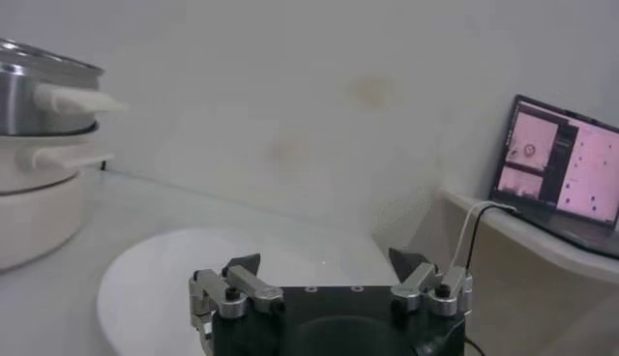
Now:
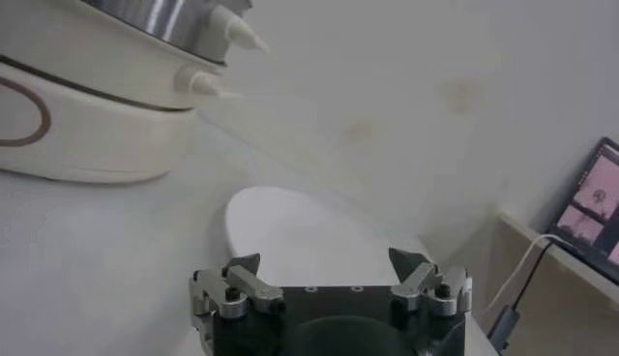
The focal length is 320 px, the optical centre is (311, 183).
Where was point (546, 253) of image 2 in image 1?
[480, 221]
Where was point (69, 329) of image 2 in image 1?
out of view
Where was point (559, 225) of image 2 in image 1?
[500, 188]
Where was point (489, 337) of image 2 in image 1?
hidden
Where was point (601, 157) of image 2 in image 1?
[519, 113]
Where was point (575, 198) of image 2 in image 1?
[508, 158]
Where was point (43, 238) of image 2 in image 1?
out of view
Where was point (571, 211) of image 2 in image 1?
[507, 171]
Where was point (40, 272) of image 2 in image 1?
out of view
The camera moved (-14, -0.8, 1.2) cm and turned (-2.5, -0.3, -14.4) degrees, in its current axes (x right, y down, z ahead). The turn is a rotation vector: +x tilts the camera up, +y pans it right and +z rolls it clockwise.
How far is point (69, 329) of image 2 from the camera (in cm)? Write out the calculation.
Same point in image 1: out of view, so can't triangulate
Depth by eye: about 18.0 cm
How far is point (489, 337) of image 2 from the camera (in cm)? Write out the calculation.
Same point in image 1: hidden, so can't triangulate
Depth by eye: about 56.7 cm
